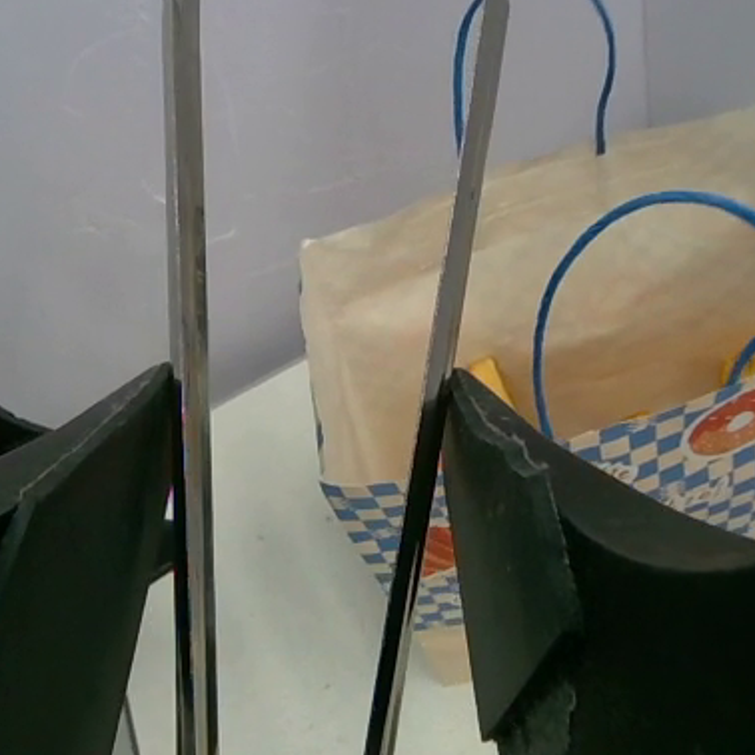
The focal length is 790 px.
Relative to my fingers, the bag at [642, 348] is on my right.
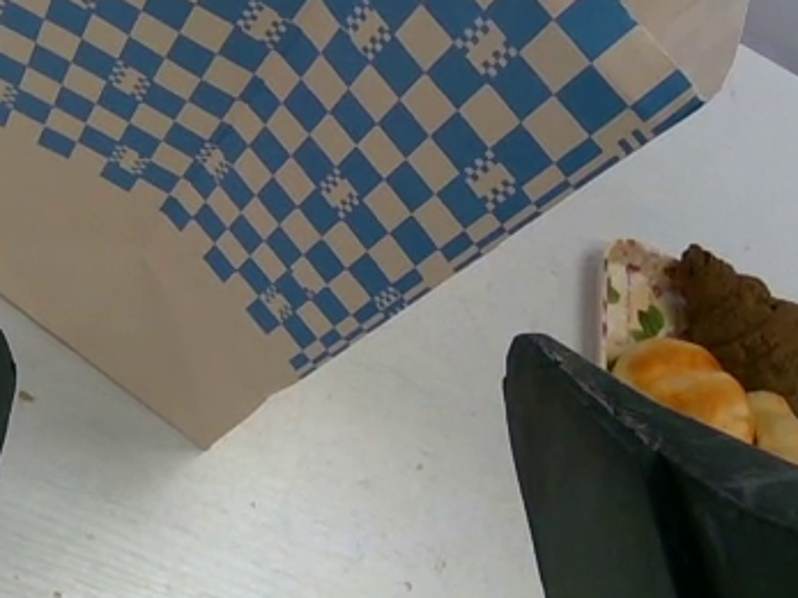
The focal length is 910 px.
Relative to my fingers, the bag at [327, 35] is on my right.
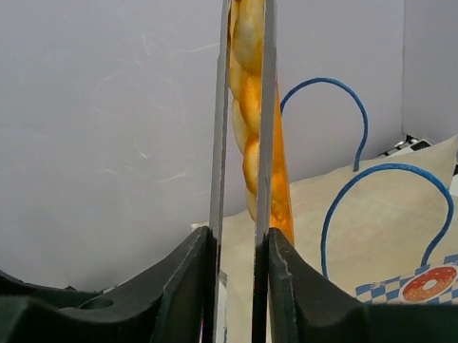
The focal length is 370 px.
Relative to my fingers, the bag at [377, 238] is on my right.
